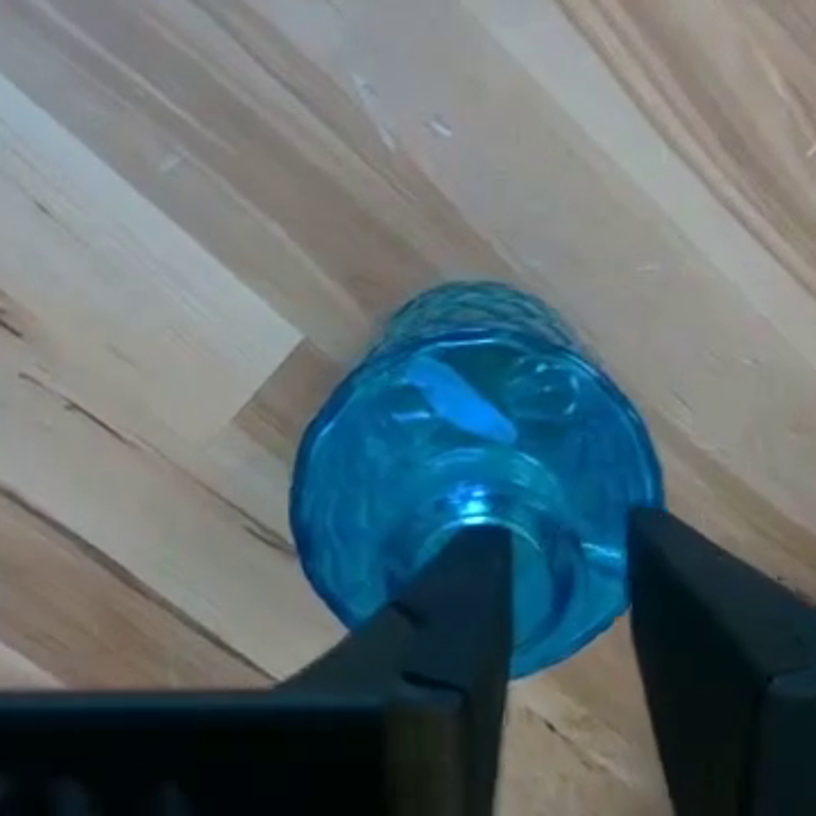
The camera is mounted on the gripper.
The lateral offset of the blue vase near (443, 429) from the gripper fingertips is 20 millimeters left.
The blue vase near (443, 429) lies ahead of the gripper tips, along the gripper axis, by 11 millimeters.
